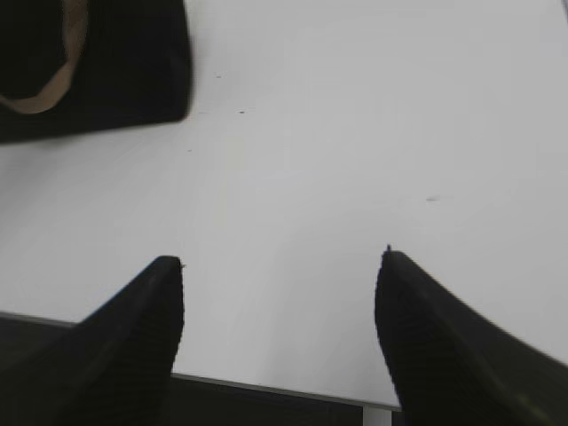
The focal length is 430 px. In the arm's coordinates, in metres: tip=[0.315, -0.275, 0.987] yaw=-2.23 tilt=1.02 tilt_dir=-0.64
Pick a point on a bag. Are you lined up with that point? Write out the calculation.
Bag: at (107, 62)
Going straight down, the gripper lands at: (285, 413)
Offset right in the picture ≈ -0.164 m
Offset up in the picture ≈ 0.294 m
Picture right, in the arm's axes = (cos(yaw), sin(yaw)) = (cos(-2.23), sin(-2.23)) = (-0.612, -0.790)
Picture up, in the arm's axes = (-sin(yaw), cos(yaw)) = (0.790, -0.612)
Move = offset right × picture right + offset up × picture up = -0.164 × (-0.612, -0.790) + 0.294 × (0.790, -0.612) = (0.333, -0.050) m
New position = tip + move = (0.315, -0.275) + (0.333, -0.050) = (0.648, -0.325) m
Length of the move = √(0.333² + (-0.050)²) = 0.337 m
Lined up (within 0.02 m)? 0.337 ≥ 0.02, so no
